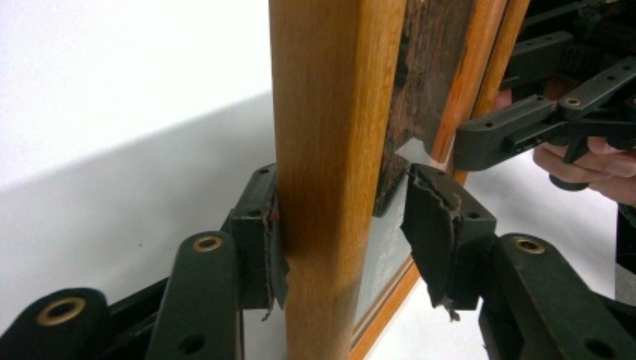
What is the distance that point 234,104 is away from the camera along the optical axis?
0.22m

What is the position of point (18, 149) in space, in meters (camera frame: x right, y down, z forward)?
(-0.136, -0.014, 0.147)

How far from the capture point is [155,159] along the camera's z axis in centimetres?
17.0

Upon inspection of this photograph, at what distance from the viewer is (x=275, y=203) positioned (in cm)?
8.1

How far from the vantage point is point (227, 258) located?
0.06 metres

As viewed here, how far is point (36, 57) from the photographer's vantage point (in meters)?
0.18

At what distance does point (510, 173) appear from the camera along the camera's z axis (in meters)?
0.30

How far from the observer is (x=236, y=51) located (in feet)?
0.82

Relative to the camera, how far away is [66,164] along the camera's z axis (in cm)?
15.1

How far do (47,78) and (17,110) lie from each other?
0.086 feet

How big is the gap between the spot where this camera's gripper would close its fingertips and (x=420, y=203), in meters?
0.03

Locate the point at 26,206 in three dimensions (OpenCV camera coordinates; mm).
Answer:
(-122, 11, 135)

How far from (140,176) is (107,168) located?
0.01 m

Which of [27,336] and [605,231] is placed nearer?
[27,336]

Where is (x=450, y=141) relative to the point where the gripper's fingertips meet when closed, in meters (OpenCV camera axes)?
(0.046, -0.018, 0.025)

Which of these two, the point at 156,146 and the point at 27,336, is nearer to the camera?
the point at 27,336

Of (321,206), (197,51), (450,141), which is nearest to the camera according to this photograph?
(321,206)

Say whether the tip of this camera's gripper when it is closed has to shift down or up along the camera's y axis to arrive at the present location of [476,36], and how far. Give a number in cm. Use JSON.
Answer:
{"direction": "up", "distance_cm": 5.0}

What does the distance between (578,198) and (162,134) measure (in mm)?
372

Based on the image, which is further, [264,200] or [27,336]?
[264,200]

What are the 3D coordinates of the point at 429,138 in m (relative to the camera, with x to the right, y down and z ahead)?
(0.036, -0.013, 0.105)

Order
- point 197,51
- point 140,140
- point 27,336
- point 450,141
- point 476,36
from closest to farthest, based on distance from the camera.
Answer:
point 27,336, point 476,36, point 450,141, point 140,140, point 197,51

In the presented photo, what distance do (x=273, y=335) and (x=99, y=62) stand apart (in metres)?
0.18

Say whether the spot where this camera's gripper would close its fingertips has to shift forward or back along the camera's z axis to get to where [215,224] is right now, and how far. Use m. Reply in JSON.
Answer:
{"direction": "forward", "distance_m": 0.051}

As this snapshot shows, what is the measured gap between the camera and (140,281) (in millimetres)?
135

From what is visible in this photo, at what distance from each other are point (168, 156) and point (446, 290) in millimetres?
153

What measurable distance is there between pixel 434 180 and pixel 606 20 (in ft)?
0.52
